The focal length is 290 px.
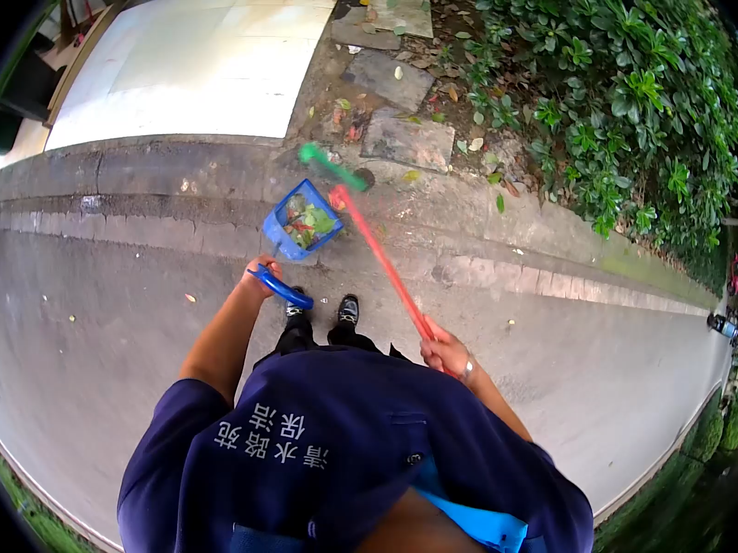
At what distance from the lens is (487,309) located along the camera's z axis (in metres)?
1.343

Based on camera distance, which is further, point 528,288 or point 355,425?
point 528,288

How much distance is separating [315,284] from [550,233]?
124.3cm

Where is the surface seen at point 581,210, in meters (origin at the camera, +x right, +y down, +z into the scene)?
(0.790, -0.250, 0.825)

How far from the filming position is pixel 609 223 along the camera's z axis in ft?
2.341

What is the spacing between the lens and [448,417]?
21.4 centimetres

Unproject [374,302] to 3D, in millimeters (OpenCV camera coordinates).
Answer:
(23, 112, 1226)

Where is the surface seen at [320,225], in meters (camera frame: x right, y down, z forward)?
(-0.194, -0.203, 1.120)

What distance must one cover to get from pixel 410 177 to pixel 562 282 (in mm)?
1122

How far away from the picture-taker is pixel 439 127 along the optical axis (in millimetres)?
1134

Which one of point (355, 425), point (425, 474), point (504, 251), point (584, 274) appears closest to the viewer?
point (425, 474)

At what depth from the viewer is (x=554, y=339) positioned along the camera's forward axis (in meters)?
1.459

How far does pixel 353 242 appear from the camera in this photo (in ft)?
3.939

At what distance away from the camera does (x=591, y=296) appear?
1.521 m

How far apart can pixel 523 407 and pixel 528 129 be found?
1757 millimetres

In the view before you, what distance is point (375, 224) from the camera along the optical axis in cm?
118.5

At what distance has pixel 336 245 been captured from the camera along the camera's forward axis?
1182mm

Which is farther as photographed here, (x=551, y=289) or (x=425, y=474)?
(x=551, y=289)

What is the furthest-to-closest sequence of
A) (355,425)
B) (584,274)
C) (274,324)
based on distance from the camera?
(584,274), (274,324), (355,425)

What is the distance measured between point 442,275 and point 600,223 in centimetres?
73.5

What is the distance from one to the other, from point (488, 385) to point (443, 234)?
0.914 metres

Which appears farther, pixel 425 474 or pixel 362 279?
pixel 362 279

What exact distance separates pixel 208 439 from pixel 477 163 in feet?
4.474
